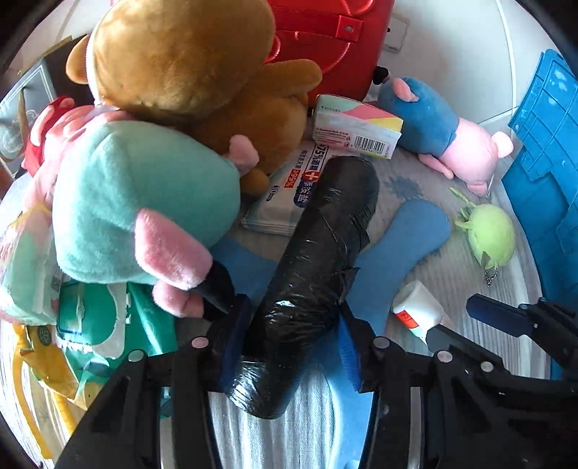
Input: Need to know if the spot at (204, 154) is further from the camera than the spot at (198, 325). Write 1 for yes and 0 for no.
Output: 0
Input: Which is at a greater distance from the camera, the spot at (353, 252) or the spot at (155, 229)?
Output: the spot at (353, 252)
Input: Can you tell me whether the spot at (369, 184) or the spot at (336, 68) is closer to the camera?
Output: the spot at (369, 184)
